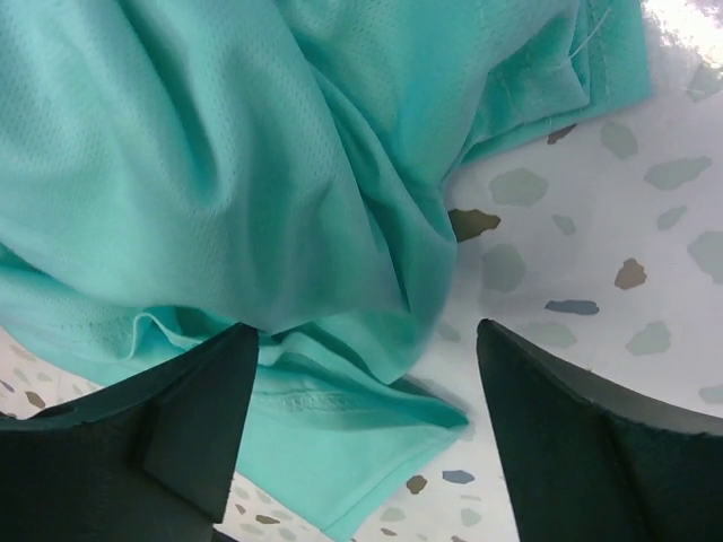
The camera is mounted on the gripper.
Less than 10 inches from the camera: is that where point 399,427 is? yep
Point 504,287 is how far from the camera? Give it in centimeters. ~14.8 centimeters
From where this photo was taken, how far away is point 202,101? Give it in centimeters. ~9.6 centimeters
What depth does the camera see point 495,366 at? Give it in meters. ~0.128 meters
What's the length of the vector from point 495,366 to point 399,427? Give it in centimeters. ~7.1 centimeters
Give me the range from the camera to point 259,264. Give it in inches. ~4.8 inches
